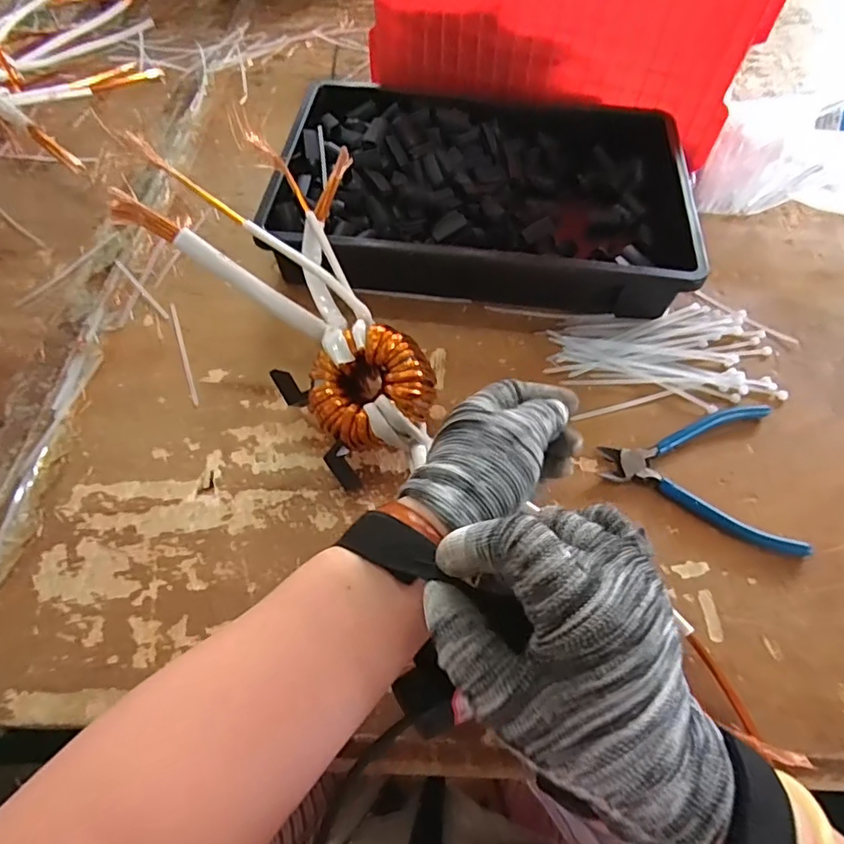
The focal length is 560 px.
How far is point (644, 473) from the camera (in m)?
0.41
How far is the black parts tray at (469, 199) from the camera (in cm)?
53.9
